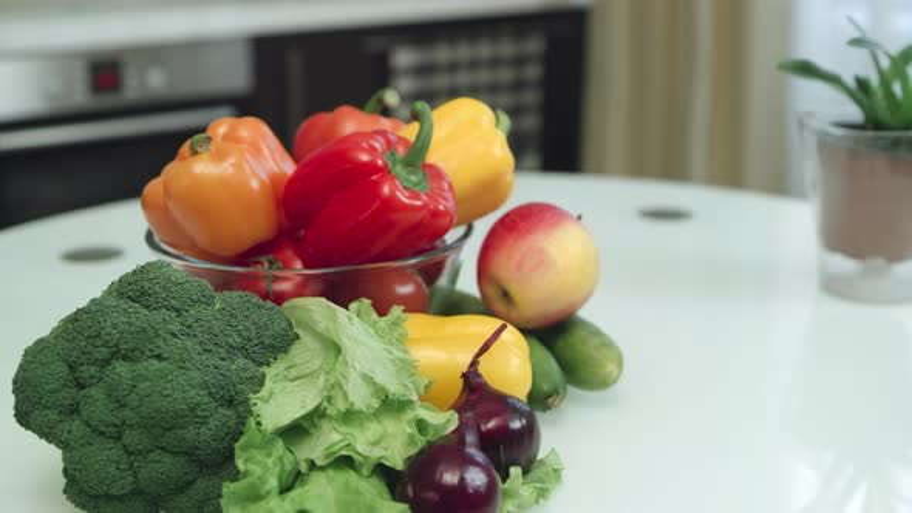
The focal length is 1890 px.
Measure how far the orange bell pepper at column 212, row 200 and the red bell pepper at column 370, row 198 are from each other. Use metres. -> roughly 0.101 metres
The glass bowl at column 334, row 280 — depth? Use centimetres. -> I'd say 119.9 centimetres.
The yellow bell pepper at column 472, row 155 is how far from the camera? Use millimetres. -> Its depth is about 1306 millimetres.
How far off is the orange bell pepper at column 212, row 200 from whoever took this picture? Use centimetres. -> 120.8 centimetres or so.
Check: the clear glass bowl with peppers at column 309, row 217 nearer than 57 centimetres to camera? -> No.
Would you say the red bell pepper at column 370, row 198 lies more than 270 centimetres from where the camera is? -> No.
